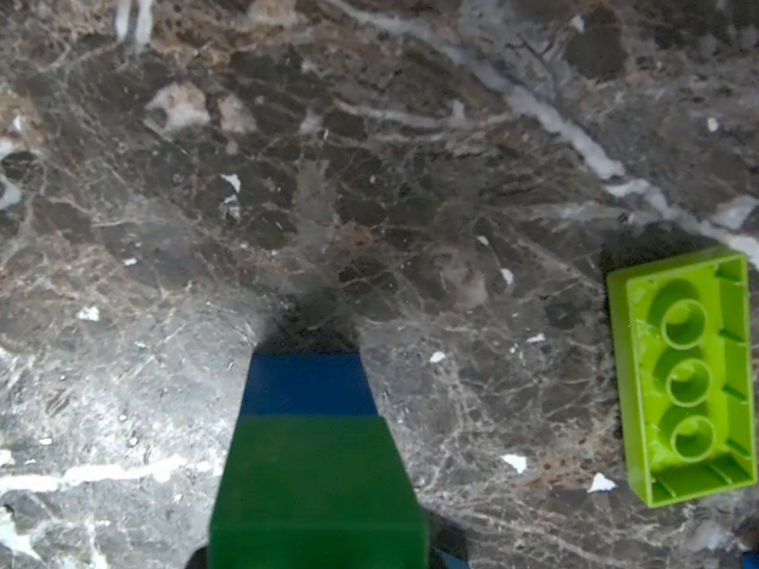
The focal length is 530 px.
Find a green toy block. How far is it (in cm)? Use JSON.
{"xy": [678, 303], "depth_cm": 14.0}
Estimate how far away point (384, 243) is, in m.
0.147
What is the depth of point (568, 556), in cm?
16.8
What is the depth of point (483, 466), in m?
0.161
